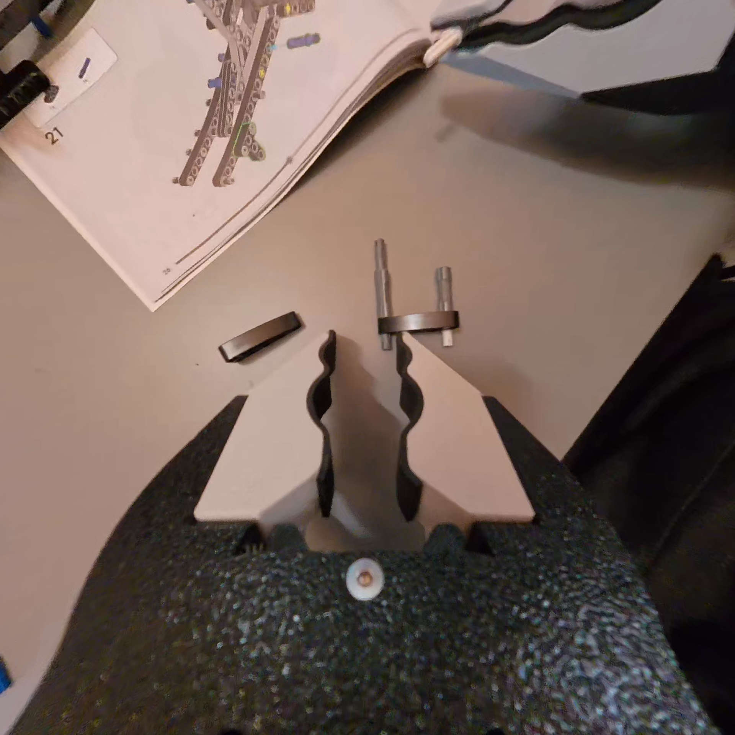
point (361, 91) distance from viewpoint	14.1 centimeters
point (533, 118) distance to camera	16.5 centimeters
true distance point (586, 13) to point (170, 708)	21.4 centimeters
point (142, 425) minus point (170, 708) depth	11.7 centimeters
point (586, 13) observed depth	11.3 centimeters
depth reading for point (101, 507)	15.3 centimeters
